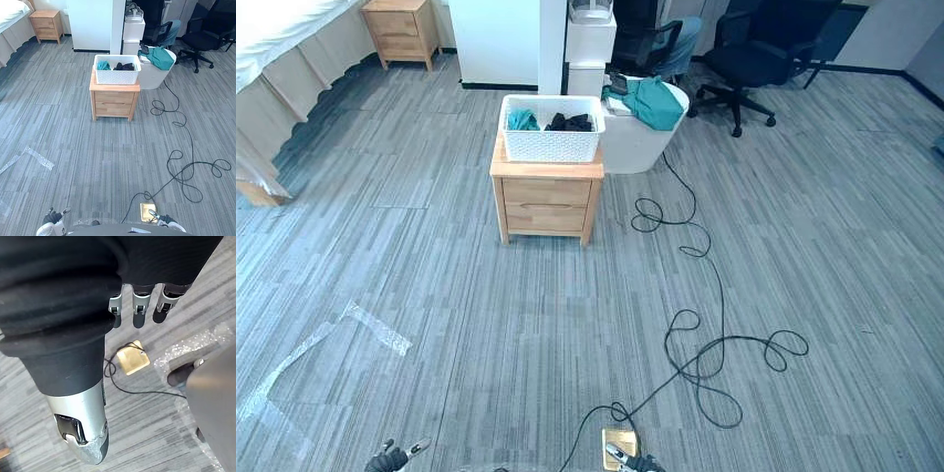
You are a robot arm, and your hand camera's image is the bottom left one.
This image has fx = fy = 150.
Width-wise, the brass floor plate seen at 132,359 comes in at 117 mm.
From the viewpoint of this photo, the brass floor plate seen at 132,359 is 626 mm away.
